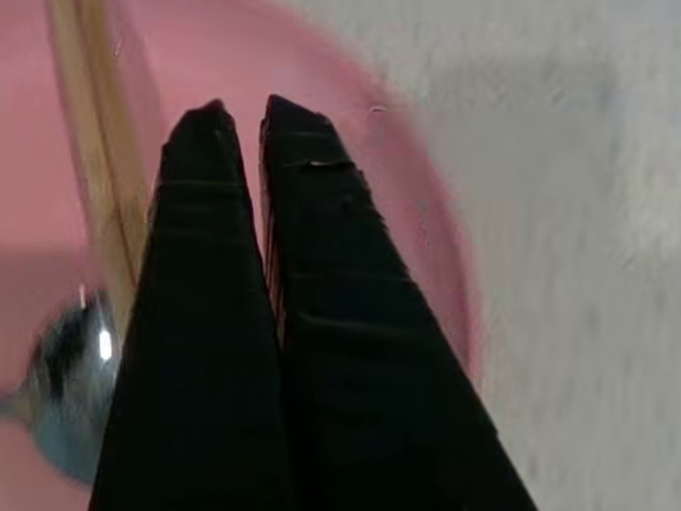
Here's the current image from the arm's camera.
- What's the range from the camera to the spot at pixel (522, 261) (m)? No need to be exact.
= 0.28
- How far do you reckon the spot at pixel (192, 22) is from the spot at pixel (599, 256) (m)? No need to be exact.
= 0.14
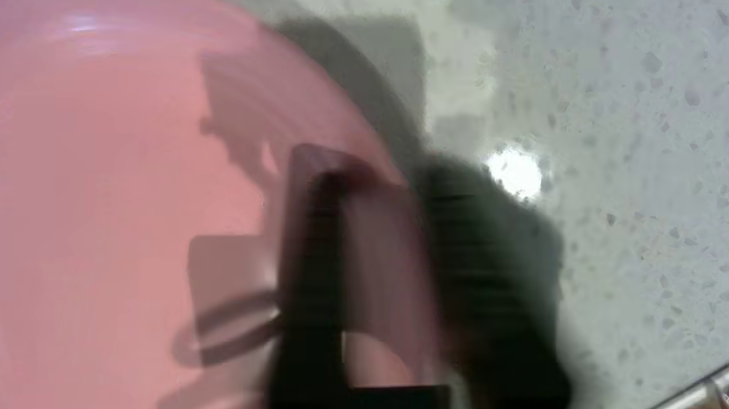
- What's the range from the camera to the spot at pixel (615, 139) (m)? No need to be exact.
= 0.13
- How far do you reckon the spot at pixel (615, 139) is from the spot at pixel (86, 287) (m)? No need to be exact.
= 0.18
